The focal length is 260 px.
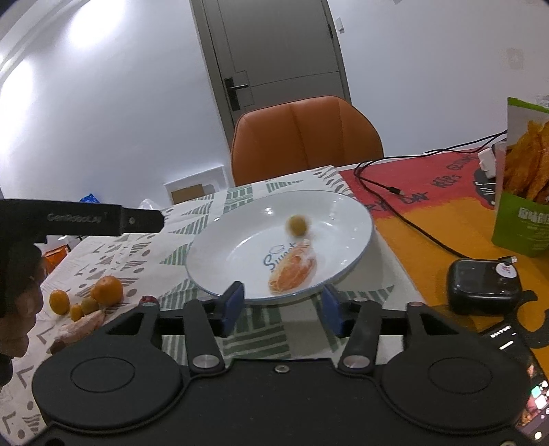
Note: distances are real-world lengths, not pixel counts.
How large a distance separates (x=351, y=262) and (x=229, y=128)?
1.64 m

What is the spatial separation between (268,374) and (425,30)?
104.0 cm

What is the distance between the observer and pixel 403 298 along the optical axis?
194 millimetres

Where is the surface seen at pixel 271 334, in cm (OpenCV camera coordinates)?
(-1.0, 9.2, 20.7)

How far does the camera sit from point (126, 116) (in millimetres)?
1489

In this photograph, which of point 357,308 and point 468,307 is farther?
point 468,307

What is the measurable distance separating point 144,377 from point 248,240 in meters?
0.29

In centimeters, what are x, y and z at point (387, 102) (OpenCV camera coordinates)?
(53.6, -63.4, 111.9)

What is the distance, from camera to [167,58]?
134.7cm

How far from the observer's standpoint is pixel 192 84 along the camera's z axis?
146.1cm

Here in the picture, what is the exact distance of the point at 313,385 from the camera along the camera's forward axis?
0.05 m

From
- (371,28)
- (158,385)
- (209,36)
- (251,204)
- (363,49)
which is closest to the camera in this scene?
(158,385)

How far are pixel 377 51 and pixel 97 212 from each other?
136.2cm

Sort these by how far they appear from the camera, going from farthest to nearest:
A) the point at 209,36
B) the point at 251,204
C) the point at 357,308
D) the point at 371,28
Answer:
the point at 209,36
the point at 371,28
the point at 251,204
the point at 357,308

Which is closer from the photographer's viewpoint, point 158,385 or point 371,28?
point 158,385

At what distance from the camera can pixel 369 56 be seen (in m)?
1.09

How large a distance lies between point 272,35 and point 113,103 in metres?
1.24

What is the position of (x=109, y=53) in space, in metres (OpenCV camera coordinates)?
(-1.281, -1.285, 1.233)

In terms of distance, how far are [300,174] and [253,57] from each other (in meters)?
1.34

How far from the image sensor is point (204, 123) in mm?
1593

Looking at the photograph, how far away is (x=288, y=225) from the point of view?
31.6cm

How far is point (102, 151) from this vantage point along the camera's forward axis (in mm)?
1571
